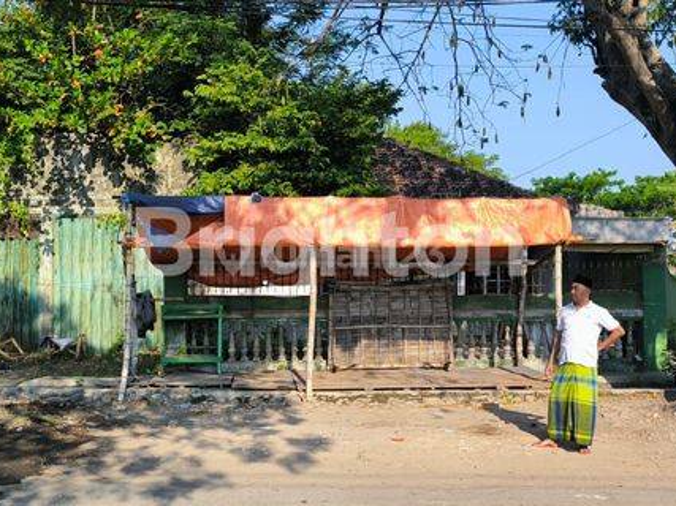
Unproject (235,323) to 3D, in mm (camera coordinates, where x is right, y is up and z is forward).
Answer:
(-1303, -892, 10706)

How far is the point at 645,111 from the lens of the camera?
914 centimetres

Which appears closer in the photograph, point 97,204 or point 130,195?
point 130,195

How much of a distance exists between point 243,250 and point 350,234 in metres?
1.40

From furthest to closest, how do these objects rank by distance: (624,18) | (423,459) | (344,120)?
(344,120) → (624,18) → (423,459)

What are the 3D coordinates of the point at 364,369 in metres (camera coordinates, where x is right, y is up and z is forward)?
(0.34, -1.48, 10.80)

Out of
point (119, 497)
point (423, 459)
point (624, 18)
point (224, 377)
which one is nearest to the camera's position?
point (119, 497)

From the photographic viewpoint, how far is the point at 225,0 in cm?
1259

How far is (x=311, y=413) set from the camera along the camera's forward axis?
8763 mm

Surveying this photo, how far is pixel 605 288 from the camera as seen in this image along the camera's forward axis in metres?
11.6

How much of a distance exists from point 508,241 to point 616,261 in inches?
113

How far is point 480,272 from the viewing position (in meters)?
11.1

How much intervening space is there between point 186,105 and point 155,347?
3.97 meters

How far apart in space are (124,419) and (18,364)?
455cm

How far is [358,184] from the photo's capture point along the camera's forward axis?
1305 centimetres

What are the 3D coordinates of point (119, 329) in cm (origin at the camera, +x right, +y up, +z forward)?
(-339, -119, 1312)

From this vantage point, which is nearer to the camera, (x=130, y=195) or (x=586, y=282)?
(x=586, y=282)

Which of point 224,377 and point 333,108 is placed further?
point 333,108

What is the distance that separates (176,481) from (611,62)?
20.8ft

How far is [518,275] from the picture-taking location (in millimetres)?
11221

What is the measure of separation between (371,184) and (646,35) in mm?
5377

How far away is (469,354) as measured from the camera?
1115 cm

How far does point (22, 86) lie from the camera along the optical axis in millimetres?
12966
